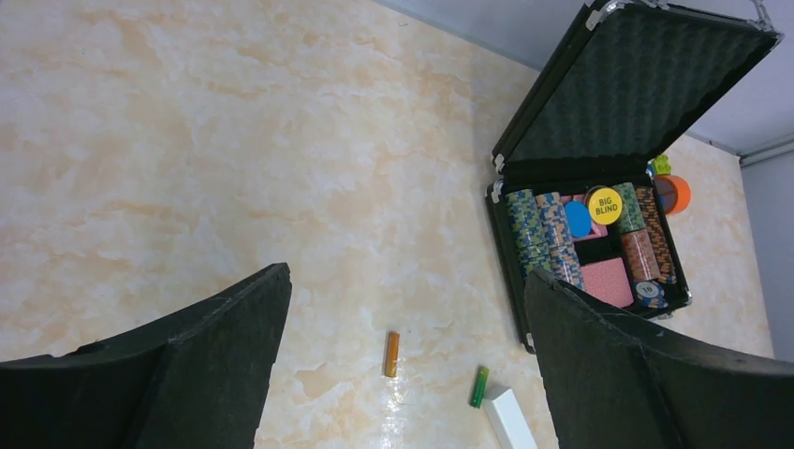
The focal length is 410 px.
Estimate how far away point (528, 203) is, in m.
0.48
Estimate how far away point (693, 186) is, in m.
0.71
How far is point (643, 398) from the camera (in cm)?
7.4
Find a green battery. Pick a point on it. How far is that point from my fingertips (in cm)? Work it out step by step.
Where the fingertips would meet: pixel (403, 277), depth ≈ 14.9 cm
Green battery: pixel (483, 371), depth ≈ 44.9 cm
Ahead = object depth - fingertip depth = 44.9 - 14.9 = 30.0 cm
Right of the fingertips ≈ 8.9 cm
Down from the fingertips ≈ 14.5 cm
Straight-line distance = √(ahead² + right² + down²) = √(30.0² + 8.9² + 14.5²) = 34.5 cm
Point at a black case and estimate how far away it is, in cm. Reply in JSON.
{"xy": [649, 60], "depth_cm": 42.1}
